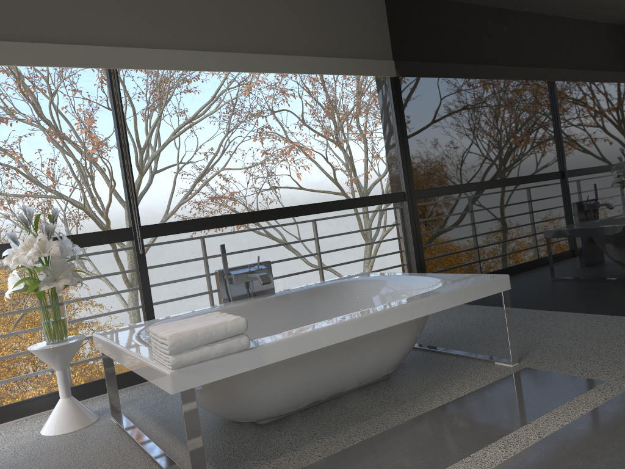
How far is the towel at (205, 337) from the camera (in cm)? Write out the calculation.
Opposite edges: (151, 350), (247, 328)
Physical span ≈ 38.9 cm
Apparent span = √((247 − 151)² + (350 − 328)²) = 98 px
Focal length ≈ 540 px
Distance = focal length × physical span ÷ apparent span = 540 × 38.9 ÷ 98 = 214.3 cm
